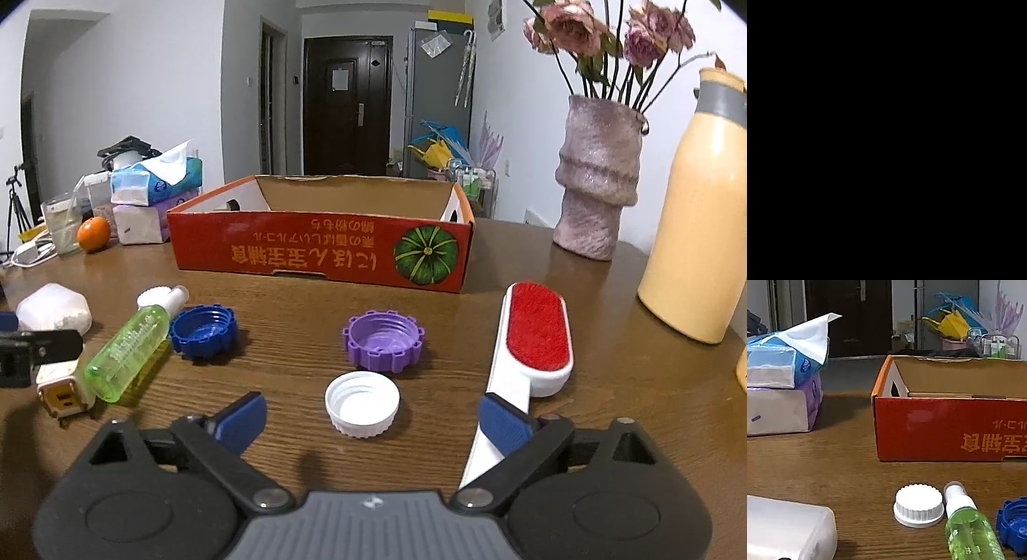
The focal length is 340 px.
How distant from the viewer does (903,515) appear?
258mm

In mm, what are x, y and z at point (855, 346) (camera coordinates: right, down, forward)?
(-443, -1055, 4758)

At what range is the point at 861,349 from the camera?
477.9 cm

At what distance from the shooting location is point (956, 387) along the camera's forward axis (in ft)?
1.803

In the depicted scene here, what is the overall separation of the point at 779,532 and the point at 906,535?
0.099 m

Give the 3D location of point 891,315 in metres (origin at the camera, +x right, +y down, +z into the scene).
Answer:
(0.054, -1.462, 4.631)

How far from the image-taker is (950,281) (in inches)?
112.09

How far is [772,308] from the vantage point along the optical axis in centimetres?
344.6

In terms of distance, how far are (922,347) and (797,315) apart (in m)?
1.991

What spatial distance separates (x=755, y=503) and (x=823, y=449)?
0.577 ft

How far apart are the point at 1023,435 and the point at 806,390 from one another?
10.75 inches

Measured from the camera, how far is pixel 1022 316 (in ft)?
6.354

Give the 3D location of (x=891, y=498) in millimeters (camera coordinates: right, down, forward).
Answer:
(4, 69, 295)

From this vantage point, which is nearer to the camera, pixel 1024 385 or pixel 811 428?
pixel 811 428

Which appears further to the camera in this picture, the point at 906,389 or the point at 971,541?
the point at 906,389

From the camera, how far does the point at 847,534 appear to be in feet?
0.822

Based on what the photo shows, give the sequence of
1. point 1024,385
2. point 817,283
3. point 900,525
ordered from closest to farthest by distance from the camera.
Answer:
point 900,525 → point 1024,385 → point 817,283

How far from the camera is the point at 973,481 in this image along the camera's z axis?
31.3 cm

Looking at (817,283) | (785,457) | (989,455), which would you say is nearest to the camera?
(989,455)

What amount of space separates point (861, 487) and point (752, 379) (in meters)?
0.220

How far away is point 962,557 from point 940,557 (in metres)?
0.040

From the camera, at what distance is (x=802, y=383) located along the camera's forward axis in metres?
0.440

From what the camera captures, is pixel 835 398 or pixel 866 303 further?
pixel 866 303
